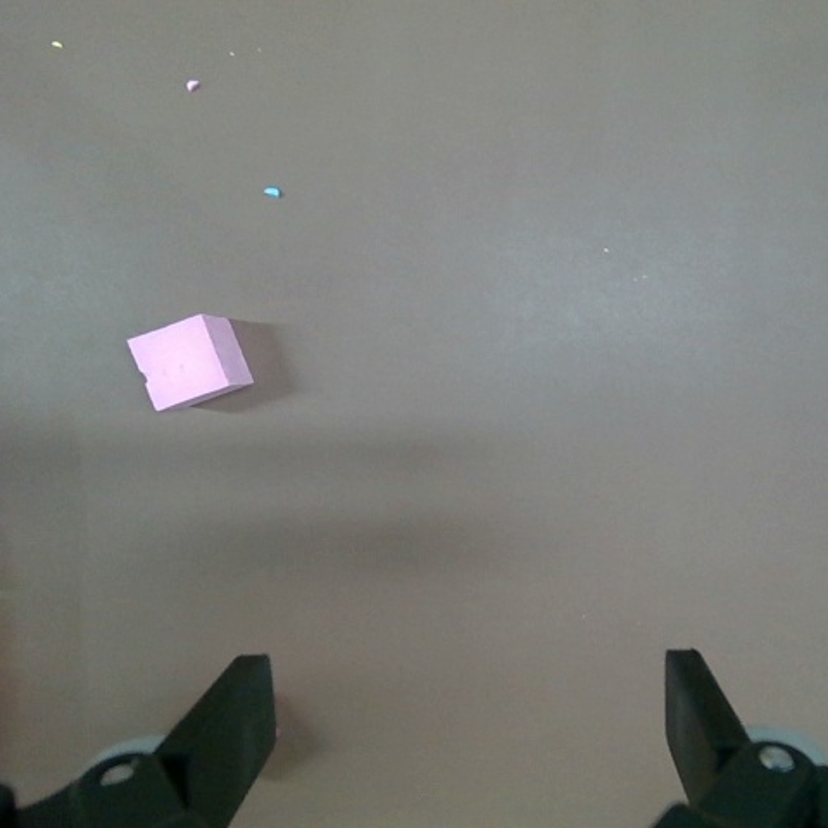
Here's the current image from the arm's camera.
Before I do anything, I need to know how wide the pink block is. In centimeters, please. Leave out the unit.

7.2

